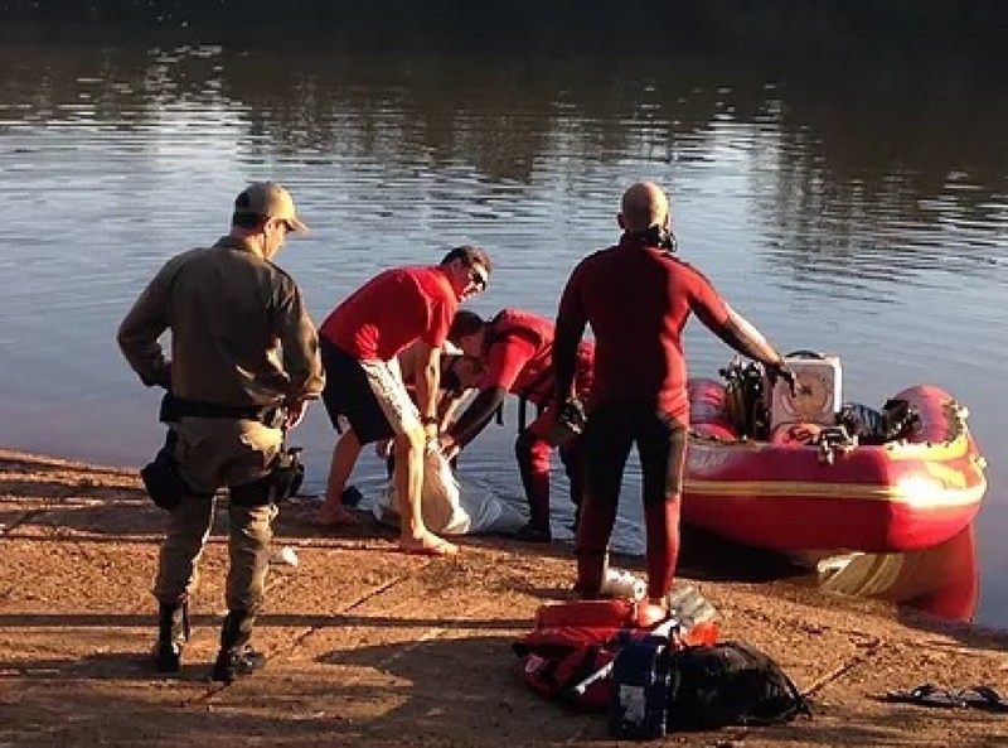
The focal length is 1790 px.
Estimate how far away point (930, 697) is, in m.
6.664
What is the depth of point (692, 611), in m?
7.305
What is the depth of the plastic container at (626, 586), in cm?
773.4
